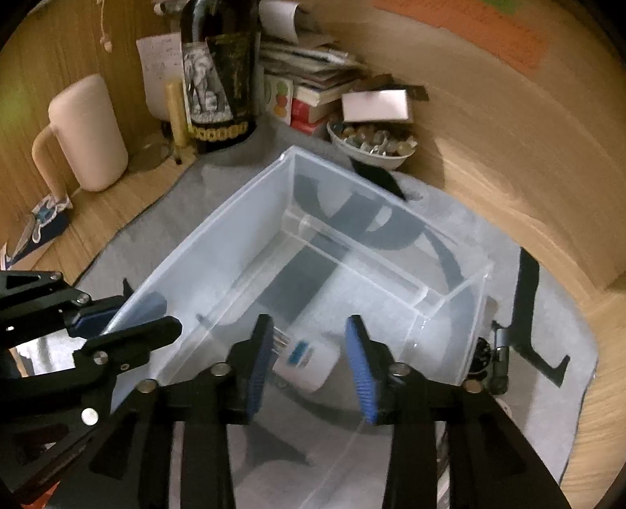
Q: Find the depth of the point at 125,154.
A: around 249 millimeters
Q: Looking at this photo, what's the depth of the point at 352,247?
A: around 207 millimeters
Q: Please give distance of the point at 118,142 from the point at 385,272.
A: around 352 millimeters
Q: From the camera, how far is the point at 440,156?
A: around 290 millimeters
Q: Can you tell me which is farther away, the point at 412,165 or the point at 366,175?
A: the point at 412,165
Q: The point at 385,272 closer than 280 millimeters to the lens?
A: yes
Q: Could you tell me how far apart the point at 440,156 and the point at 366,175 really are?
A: around 129 millimeters
